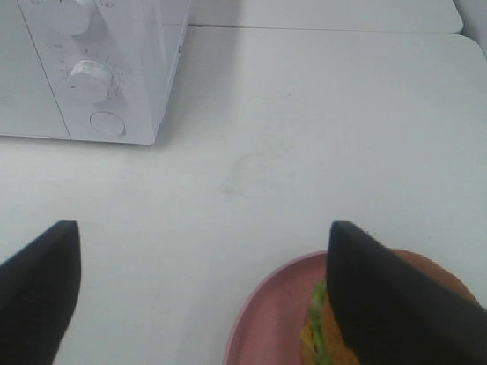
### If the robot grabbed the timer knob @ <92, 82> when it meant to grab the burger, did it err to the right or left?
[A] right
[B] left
B

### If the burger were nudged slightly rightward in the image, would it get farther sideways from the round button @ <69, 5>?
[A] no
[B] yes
B

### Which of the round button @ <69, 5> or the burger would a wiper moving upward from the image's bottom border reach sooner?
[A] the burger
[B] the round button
A

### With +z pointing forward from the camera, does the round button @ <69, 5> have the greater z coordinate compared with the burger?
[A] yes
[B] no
A

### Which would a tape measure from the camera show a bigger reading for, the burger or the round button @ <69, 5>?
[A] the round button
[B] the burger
A

